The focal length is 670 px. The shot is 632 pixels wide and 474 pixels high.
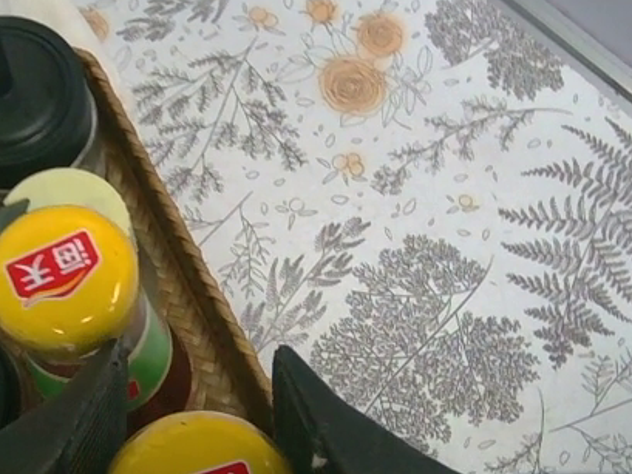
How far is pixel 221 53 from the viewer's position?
389mm

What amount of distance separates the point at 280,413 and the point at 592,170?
0.336 m

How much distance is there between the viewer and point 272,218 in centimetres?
35.7

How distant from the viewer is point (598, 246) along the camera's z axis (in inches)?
15.31

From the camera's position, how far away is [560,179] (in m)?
0.400

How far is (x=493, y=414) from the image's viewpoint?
342 millimetres

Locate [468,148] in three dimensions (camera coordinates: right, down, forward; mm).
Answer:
(84, -49, 396)

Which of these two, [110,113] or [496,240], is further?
[496,240]

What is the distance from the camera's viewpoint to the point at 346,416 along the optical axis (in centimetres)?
10.2

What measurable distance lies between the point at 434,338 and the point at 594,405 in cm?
8.6

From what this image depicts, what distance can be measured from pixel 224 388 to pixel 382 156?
0.158m

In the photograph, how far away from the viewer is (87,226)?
0.450ft

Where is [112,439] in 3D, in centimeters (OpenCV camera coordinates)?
(-3.4, 3.4, 10.5)

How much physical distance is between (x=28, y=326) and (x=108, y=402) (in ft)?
0.104

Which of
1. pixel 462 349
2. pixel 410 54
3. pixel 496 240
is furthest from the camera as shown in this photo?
pixel 410 54

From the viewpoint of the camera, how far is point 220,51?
1.276 ft

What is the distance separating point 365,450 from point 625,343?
0.322m

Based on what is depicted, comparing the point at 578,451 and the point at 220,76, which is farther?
the point at 220,76

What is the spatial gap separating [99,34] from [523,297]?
0.277 m

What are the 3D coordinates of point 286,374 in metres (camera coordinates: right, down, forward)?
(-0.006, 0.025, 0.121)

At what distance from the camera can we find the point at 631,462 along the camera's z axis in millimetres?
347

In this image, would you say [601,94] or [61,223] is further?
[601,94]

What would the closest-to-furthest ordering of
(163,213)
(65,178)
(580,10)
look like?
1. (65,178)
2. (163,213)
3. (580,10)
